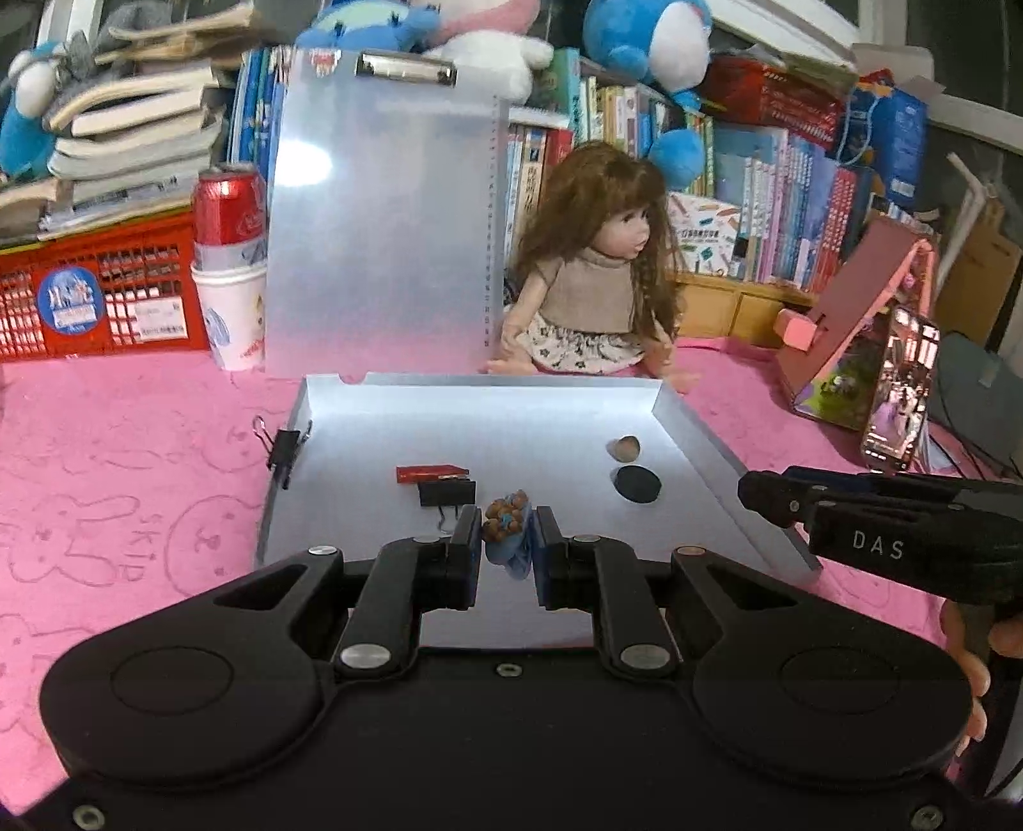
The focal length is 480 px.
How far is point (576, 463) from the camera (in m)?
0.334
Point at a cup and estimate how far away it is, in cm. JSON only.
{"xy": [233, 314], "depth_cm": 35.8}
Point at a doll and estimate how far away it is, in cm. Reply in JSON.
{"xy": [598, 282], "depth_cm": 44.2}
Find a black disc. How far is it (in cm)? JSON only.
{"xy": [637, 483], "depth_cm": 31.7}
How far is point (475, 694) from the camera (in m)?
0.053
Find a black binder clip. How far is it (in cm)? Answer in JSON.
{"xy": [446, 493], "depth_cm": 27.7}
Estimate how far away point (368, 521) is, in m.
0.259
